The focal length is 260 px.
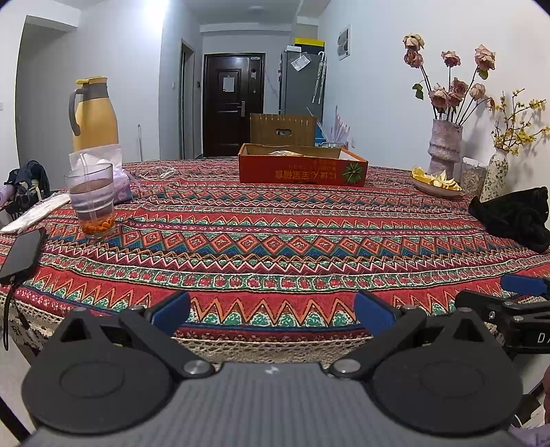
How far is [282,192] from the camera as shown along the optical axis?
56.3 centimetres

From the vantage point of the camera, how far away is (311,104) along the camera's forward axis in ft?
9.953

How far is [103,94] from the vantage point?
0.515 m

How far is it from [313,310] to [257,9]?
449.9cm

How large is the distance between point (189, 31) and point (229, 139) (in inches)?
90.30

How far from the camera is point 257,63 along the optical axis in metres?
4.171

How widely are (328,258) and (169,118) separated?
329.5 centimetres

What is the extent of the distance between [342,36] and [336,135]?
1.123 metres

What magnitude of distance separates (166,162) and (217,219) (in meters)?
0.575

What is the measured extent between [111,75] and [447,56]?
327.3 cm

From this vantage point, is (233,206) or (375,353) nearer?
(375,353)

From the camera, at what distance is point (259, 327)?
0.215 m

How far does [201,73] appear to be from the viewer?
4.135 m

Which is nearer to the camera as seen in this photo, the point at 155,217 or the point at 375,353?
the point at 375,353

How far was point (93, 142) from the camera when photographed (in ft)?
1.691

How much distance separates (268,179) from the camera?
624 mm

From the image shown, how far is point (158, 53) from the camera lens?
220.7 cm

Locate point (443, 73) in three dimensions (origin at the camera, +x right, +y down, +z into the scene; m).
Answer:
(0.784, -0.719, 0.824)

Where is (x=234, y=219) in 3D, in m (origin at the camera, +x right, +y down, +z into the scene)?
(-0.063, -0.017, 0.426)

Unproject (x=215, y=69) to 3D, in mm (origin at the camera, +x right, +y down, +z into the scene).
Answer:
(-1104, -3051, 4156)

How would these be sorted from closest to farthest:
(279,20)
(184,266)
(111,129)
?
(184,266)
(111,129)
(279,20)

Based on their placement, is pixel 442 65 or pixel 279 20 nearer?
pixel 442 65

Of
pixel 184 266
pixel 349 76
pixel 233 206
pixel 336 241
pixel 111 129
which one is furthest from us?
pixel 349 76
